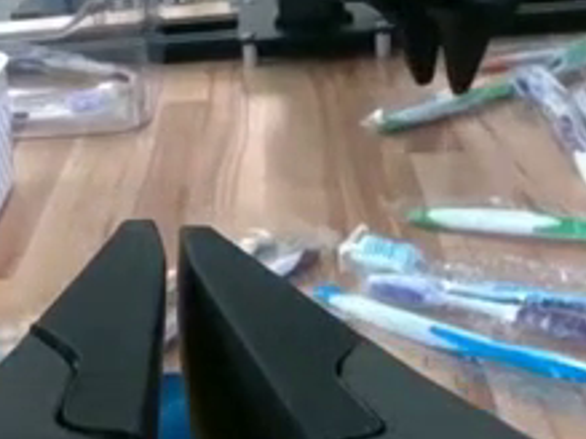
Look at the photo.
(1) Which object has the greater depth, the surface at (541,335) or the surface at (68,400)?
Solution: the surface at (541,335)
(2) Would you say the surface at (442,298) or the surface at (73,95) is farther from the camera?
Solution: the surface at (73,95)
(3) What's the z-distance of the surface at (100,132) from the camera in millimetres?
Solution: 653 millimetres
(4) I'm trying to figure out how much farther back the surface at (525,153) is than the surface at (100,271). Any idea in millimetres?
Solution: 492 millimetres
(5) distance the surface at (541,335) and the surface at (442,298)
Give it in millimetres.
Solution: 45 millimetres
